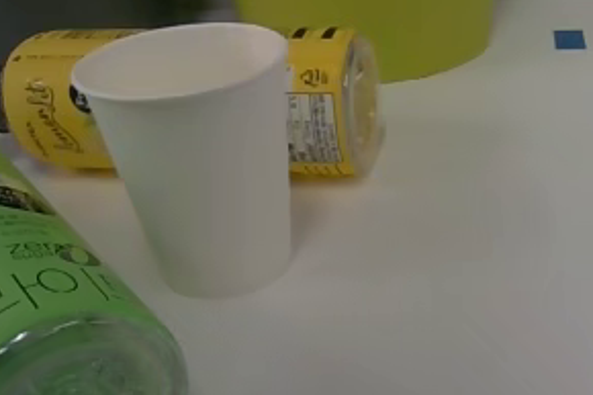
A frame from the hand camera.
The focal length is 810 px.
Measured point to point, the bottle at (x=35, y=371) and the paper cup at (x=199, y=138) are 9.5 cm apart.
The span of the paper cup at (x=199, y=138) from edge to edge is 5.7 cm.
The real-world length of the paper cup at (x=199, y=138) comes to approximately 9.7 cm.
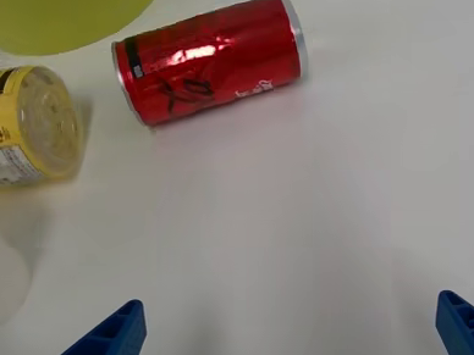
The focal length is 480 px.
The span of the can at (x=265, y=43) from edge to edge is 5.1 cm.
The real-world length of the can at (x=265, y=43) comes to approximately 10.3 cm.
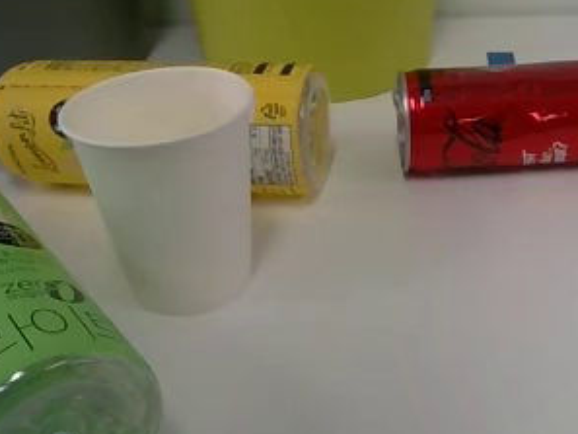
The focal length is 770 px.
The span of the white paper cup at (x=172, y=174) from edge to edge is 5.9 cm.
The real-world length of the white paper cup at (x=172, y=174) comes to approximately 9.8 cm.
